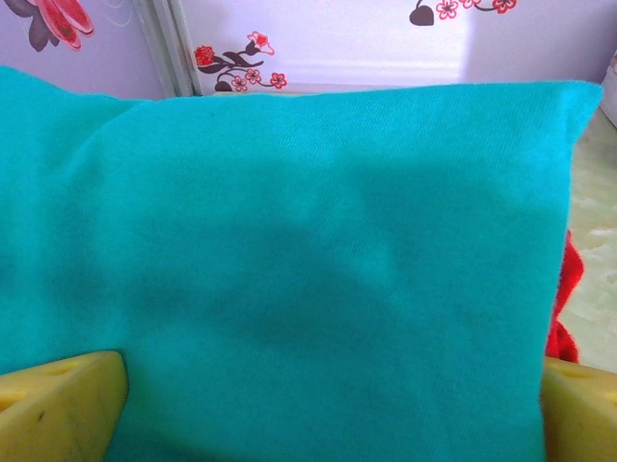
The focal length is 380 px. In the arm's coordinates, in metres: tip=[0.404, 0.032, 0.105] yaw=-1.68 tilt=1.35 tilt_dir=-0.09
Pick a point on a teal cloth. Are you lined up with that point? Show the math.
Teal cloth: at (318, 276)
Going straight down, the gripper lands at: (312, 348)
Offset right in the picture ~ 0.002 m
Offset up in the picture ~ 0.004 m
Picture right, in the arm's axes = (cos(yaw), sin(yaw)) = (cos(-1.68), sin(-1.68)) = (-0.109, -0.994)
Picture up, in the arm's axes = (-sin(yaw), cos(yaw)) = (0.994, -0.109)
Move = offset right * picture right + offset up * picture up = 0.002 * (-0.109, -0.994) + 0.004 * (0.994, -0.109) = (0.004, -0.002) m
Goal = tip + move = (0.404, 0.032) + (0.004, -0.002) = (0.408, 0.030) m
Length of the move = sqrt(0.004**2 + (-0.002)**2) = 0.004 m
Lined up (within 0.02 m)? 0.004 < 0.02, so yes
